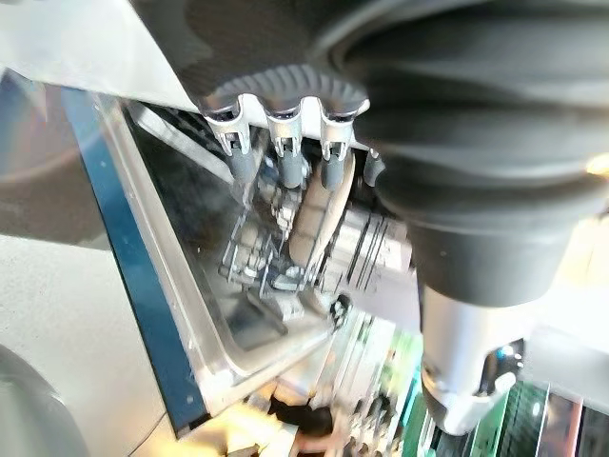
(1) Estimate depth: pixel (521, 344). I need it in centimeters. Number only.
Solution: 6.8
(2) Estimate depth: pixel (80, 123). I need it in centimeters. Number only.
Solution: 44.8
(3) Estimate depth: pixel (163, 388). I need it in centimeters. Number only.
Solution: 34.9
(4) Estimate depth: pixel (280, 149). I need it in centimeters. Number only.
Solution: 15.9
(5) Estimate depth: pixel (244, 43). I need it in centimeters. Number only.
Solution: 6.6
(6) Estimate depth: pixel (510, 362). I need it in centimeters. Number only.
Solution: 7.0
